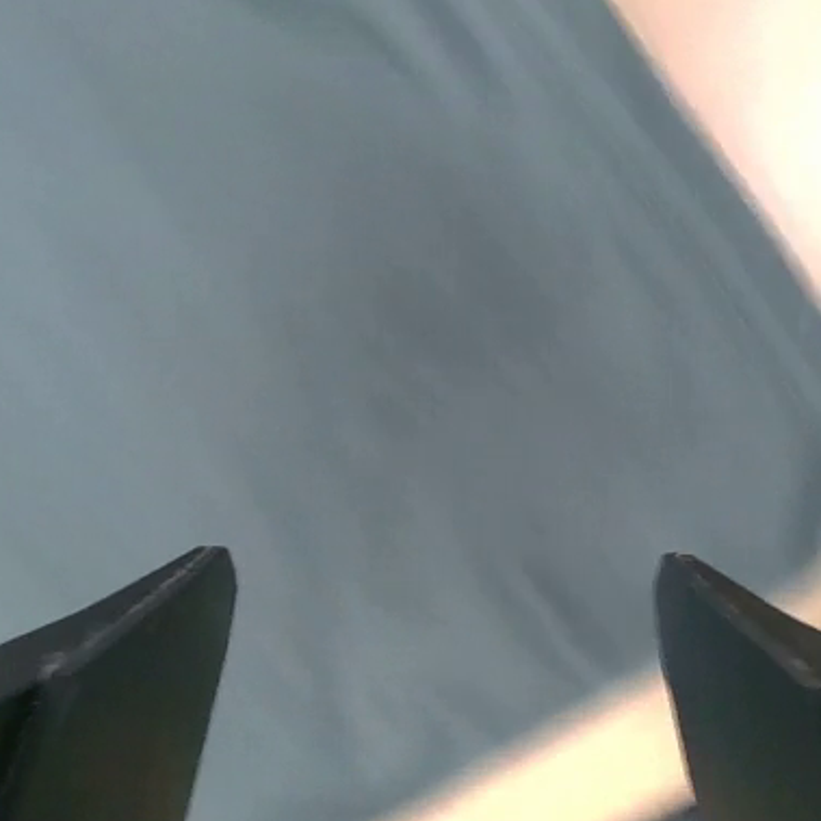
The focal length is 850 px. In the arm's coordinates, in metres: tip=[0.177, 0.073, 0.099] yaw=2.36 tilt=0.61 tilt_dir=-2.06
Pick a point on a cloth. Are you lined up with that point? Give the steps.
Cloth: pixel (345, 271)
Where the gripper would land, going straight down: (511, 448)
Error right in the picture: about -0.045 m
Error up in the picture: about 0.047 m
Picture right, in the arm's axes = (cos(yaw), sin(yaw)) = (cos(2.36), sin(2.36)) = (-0.710, 0.704)
Picture up, in the arm's axes = (-sin(yaw), cos(yaw)) = (-0.704, -0.710)
Move = error right * picture right + error up * picture up = -0.045 * (-0.710, 0.704) + 0.047 * (-0.704, -0.710) = (-0.001, -0.065) m
Goal = tip + move = (0.177, 0.073) + (-0.001, -0.065) = (0.176, 0.008) m
Length of the move = sqrt((-0.001)^2 + (-0.065)^2) = 0.065 m
Lined up (within 0.02 m)? 0.065 >= 0.02, so no
